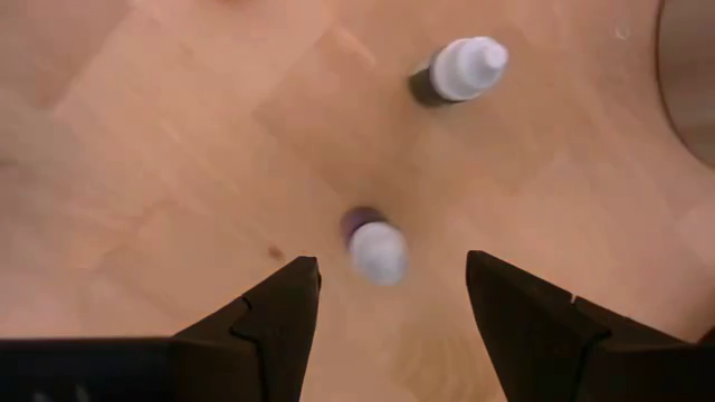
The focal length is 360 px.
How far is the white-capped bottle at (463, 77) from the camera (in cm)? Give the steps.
True size ≈ 1.8 cm
Opposite edges: (444, 48), (476, 97)
Size in the image = sqrt((476 - 444)^2 + (97 - 48)^2) = 59 px
Depth = focal length * true size / size in the image = 360 * 1.8 / 59 = 11.0 cm
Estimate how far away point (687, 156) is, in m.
0.158
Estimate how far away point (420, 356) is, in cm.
16.1
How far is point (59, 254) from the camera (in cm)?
13.2
